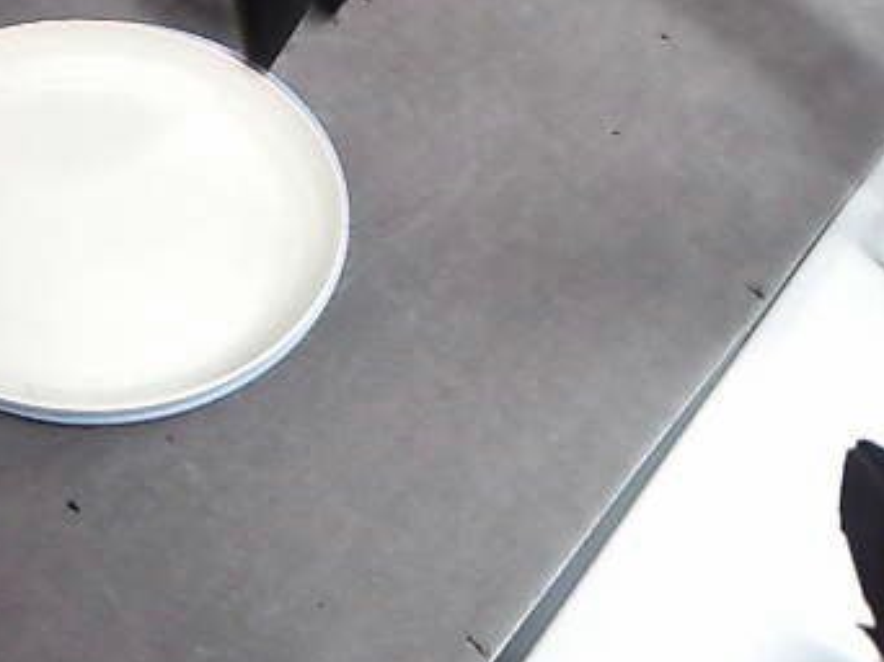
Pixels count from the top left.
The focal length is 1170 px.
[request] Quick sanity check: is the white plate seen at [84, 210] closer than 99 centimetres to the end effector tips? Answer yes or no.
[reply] yes
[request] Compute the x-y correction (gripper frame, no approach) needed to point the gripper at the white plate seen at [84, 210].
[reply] left by 14.2 centimetres, then down by 11.1 centimetres
